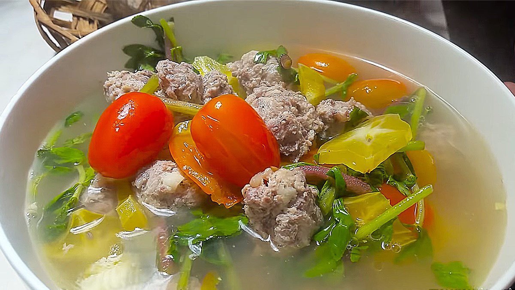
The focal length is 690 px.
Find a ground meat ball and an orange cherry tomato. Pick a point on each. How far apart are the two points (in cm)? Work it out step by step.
Ground meat ball: pixel (283, 207), depth ≈ 23.8 cm
Orange cherry tomato: pixel (234, 139), depth ≈ 24.2 cm
Difference across the image ≈ 2.9 cm
Depth difference = 24.2 − 23.8 = 0.4 cm
Distance = √(difference across the image² + depth difference²) = √(2.9² + 0.4²) = 2.9 cm
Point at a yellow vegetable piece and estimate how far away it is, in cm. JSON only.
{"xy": [366, 143], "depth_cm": 25.9}
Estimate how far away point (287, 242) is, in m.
0.241
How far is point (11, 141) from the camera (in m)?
0.259
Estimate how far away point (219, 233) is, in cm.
24.5
